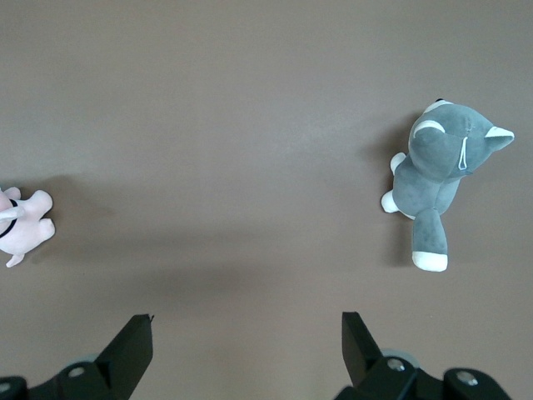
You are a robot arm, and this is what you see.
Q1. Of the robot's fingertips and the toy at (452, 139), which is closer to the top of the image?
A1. the toy at (452, 139)

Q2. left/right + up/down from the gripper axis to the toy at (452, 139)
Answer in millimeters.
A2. right by 275 mm and up by 113 mm

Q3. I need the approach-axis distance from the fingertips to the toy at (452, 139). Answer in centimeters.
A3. 30.2 cm

